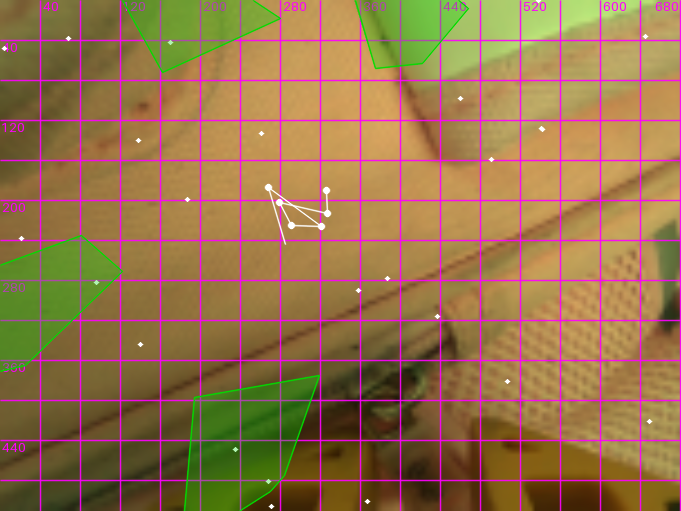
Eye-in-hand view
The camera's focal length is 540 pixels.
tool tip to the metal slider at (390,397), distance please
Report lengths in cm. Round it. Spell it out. Two centimetres.
